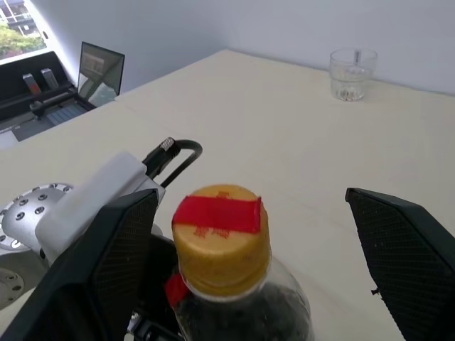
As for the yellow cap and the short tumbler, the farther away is the short tumbler.
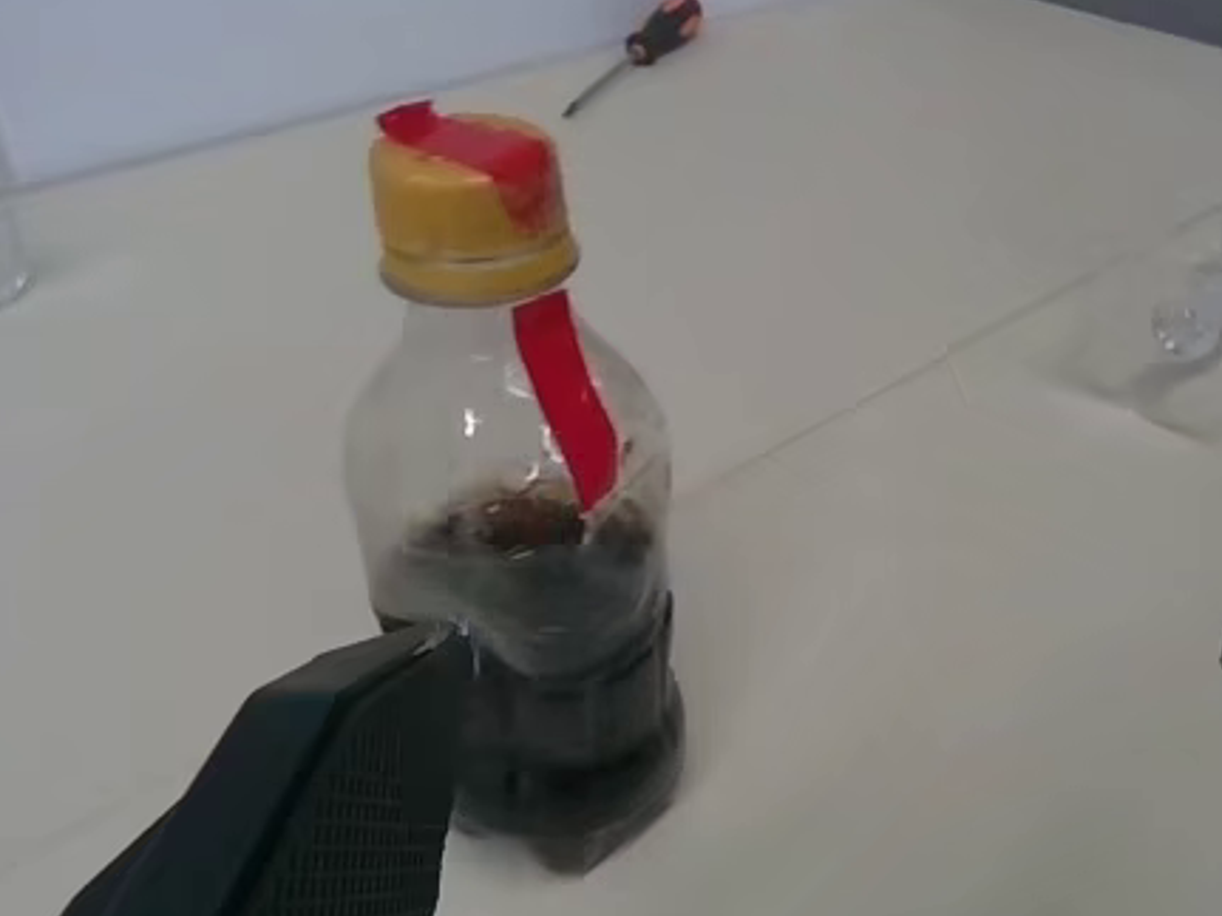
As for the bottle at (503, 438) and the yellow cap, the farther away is the bottle.
